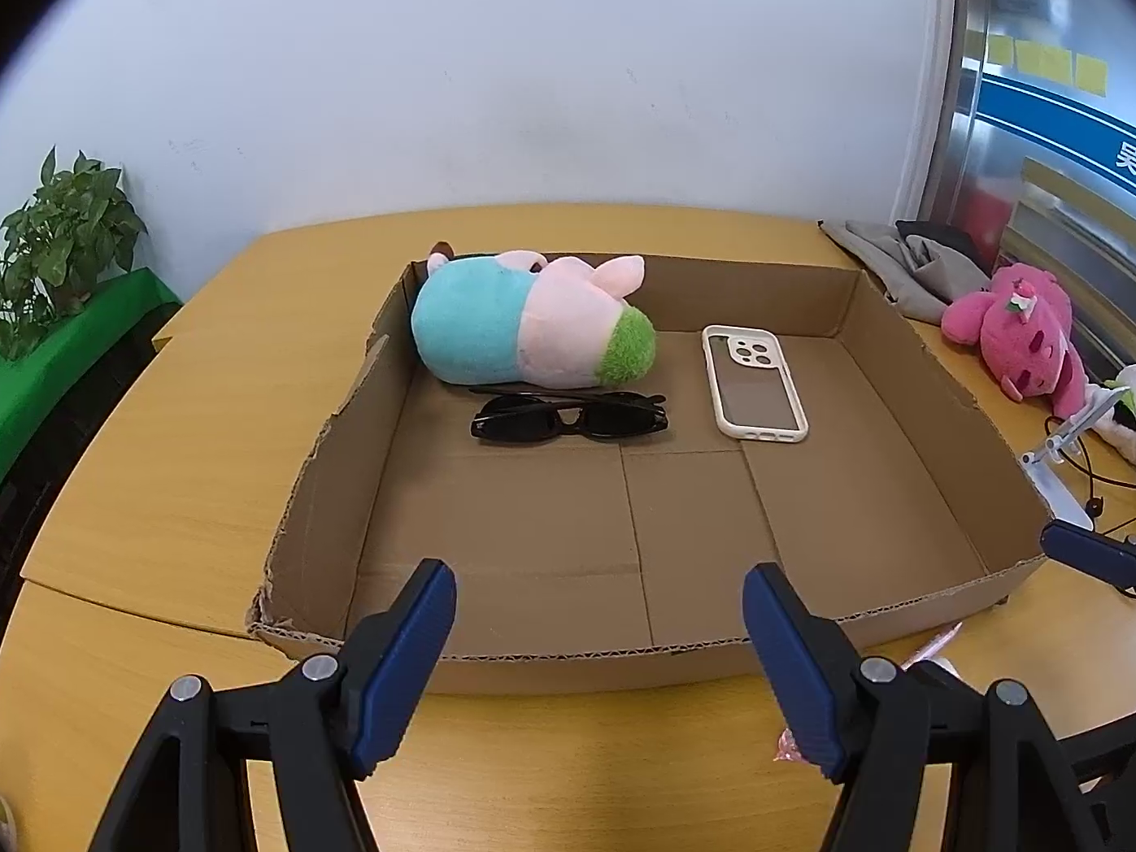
(1) Sliding the camera sideways to centre the pink plush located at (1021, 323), which way should it move, left or right?
Solution: right
(2) Sliding the pink plush straight sideways in the image until it meets the blue-pink-green plush toy, which direction would it travel: left or right?
Solution: left
(3) Would the horizontal pixel coordinate of the centre be smaller than that of the white phone case located at (755, 396)?
Solution: yes
(4) If you covered the half of the photo that doesn't show the white phone case located at (755, 396), which half would stay visible, right or left?
Solution: right
